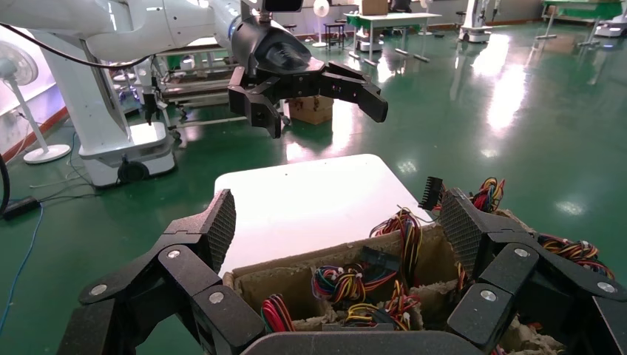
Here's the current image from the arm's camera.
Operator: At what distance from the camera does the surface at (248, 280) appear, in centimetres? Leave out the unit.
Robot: 38.1
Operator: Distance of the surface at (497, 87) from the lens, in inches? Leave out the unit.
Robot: 155.5
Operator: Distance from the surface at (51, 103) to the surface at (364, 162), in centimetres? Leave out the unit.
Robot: 380.8
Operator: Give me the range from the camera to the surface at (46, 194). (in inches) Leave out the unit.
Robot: 86.5
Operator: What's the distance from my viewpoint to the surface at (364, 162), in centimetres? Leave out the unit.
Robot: 112.0
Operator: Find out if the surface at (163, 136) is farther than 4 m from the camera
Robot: Nope
